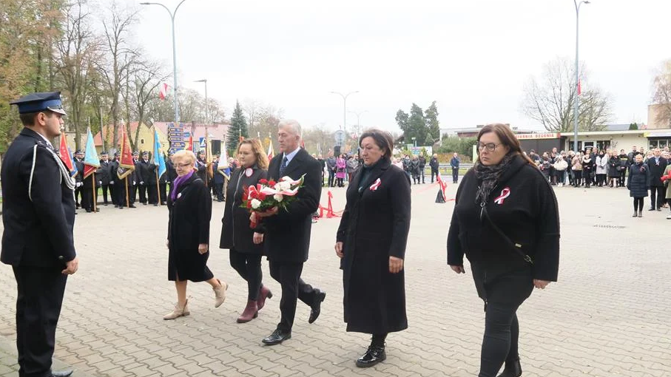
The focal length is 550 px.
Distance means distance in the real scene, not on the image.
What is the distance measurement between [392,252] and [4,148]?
43159mm

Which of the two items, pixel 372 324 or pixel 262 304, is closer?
pixel 372 324

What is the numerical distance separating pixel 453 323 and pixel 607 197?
19752 mm

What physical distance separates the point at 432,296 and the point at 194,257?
3.03 m

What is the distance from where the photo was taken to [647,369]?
4394 millimetres

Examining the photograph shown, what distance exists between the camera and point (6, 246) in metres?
3.98

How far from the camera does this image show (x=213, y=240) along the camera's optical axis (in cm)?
1211

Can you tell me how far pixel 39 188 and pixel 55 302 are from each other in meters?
0.89

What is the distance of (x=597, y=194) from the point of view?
962 inches

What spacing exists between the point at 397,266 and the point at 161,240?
8874 mm

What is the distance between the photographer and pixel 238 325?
584 cm

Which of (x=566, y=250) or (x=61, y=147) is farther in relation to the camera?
(x=61, y=147)

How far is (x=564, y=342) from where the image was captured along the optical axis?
514cm

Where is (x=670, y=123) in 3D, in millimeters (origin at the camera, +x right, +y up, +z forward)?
(40079, 7740, 65077)

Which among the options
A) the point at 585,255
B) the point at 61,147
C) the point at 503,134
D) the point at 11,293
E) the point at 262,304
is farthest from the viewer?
the point at 61,147

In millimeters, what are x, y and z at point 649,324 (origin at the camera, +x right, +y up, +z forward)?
(3289, -1420, 5692)

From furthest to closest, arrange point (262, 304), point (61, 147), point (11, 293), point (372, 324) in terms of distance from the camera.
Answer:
point (61, 147), point (11, 293), point (262, 304), point (372, 324)

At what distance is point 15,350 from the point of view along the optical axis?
5.07m

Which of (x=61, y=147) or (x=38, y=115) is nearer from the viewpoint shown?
(x=38, y=115)

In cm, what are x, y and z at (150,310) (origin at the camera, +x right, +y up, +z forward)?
(-214, -142, 647)

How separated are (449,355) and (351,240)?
136 centimetres

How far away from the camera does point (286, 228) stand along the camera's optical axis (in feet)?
16.9

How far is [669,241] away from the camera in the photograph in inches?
449
